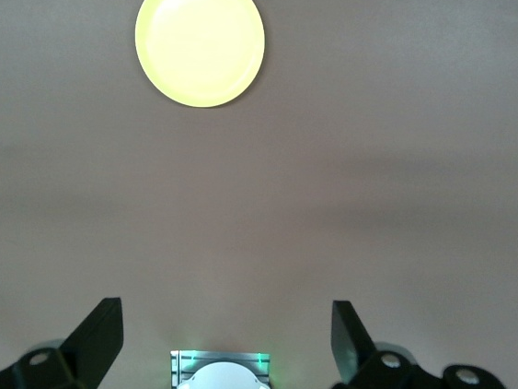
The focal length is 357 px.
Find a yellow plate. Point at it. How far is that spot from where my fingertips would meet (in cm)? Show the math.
Where the fingertips would meet: at (230, 309), depth ≈ 16.4 cm
Yellow plate: at (200, 38), depth ≈ 51.6 cm
Forward = object depth - fingertip depth = 51.6 - 16.4 = 35.2 cm
Right of the fingertips ≈ -6.8 cm
Down from the fingertips ≈ -26.5 cm
Total distance = sqrt(forward^2 + right^2 + down^2) = sqrt(35.2^2 + (-6.8)^2 + (-26.5)^2) = 44.6 cm
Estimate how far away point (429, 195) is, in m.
0.600
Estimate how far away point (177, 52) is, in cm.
52.2
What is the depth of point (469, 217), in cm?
61.3
